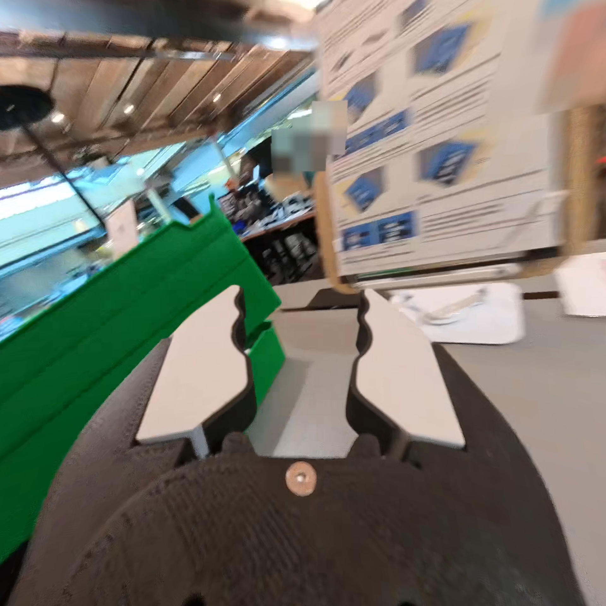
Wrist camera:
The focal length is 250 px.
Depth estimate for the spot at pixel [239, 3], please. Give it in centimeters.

310.7 centimeters, roughly.

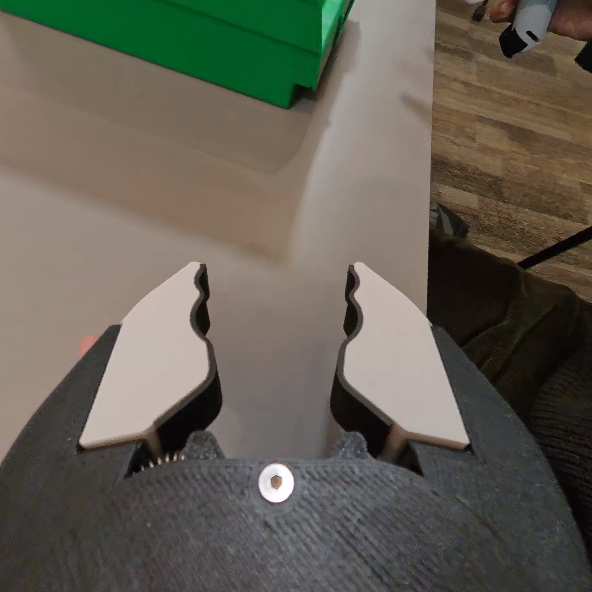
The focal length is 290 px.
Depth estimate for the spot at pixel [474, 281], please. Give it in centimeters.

32.0 centimeters, roughly.

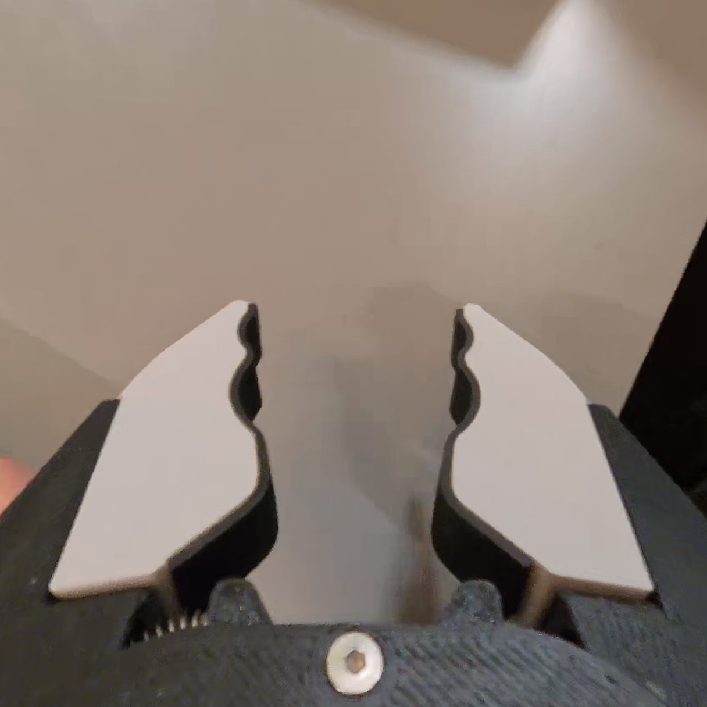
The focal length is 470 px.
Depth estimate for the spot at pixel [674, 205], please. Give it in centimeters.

18.6 centimeters, roughly.

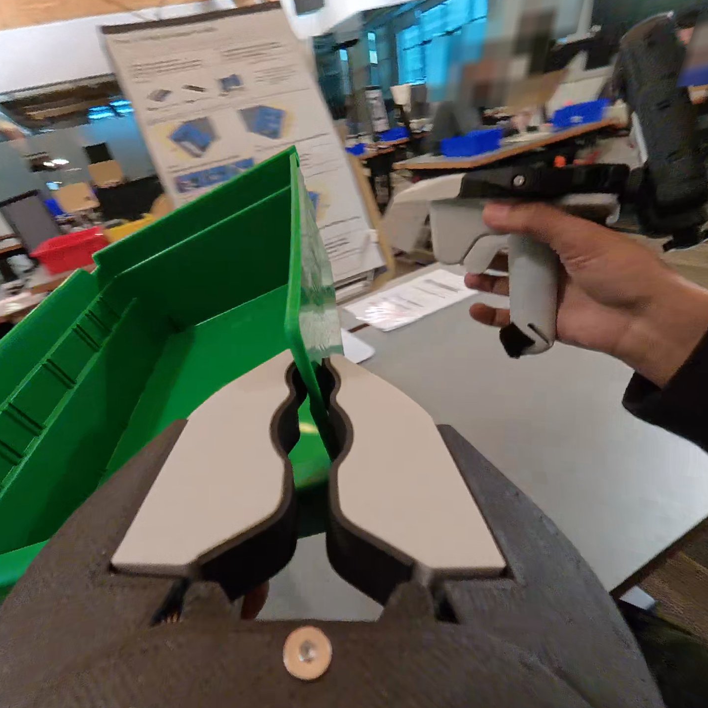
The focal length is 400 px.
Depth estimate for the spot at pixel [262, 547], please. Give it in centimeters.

6.6 centimeters, roughly.

